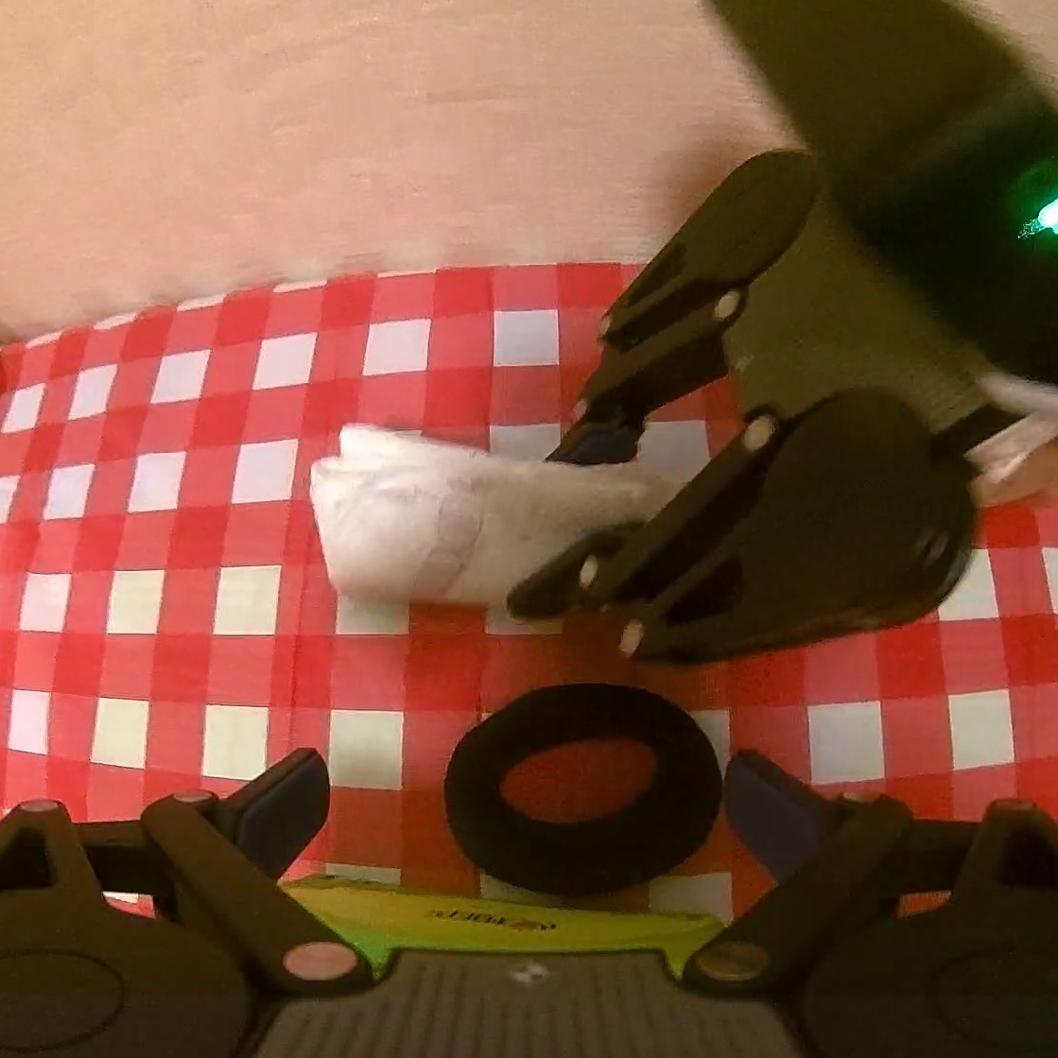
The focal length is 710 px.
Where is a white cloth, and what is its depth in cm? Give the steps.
Location: (417, 516)
Endpoints: (476, 603), (498, 456)
Span in pixels = sqrt((498 - 476)^2 + (603 - 456)^2) = 149 px
Real span: about 4.9 cm
Depth = focal length * real span / span in pixels = 710 * 4.9 / 149 = 23.3 cm
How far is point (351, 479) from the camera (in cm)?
21.6
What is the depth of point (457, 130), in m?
0.228
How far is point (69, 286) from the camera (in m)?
0.298
